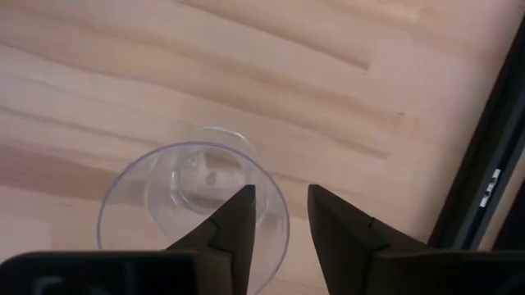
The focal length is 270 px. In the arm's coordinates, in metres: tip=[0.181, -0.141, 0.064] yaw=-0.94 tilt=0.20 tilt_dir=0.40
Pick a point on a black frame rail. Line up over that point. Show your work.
Black frame rail: at (495, 150)
Where the gripper would land: (271, 156)
Gap right in the picture ~ 0.164 m
Gap up in the picture ~ 0.004 m
Picture right, in the arm's axes = (cos(yaw), sin(yaw)) = (cos(-0.94), sin(-0.94)) = (0.590, -0.808)
Picture up, in the arm's axes = (-sin(yaw), cos(yaw)) = (0.808, 0.590)
Move = gap right * picture right + gap up * picture up = 0.164 * (0.590, -0.808) + 0.004 * (0.808, 0.590) = (0.100, -0.130) m
Goal = tip + move = (0.181, -0.141) + (0.100, -0.130) = (0.281, -0.271) m
Distance to move = sqrt(0.100**2 + (-0.130)**2) = 0.164 m
Lined up already (within 0.02 m)? 0.164 >= 0.02, so no
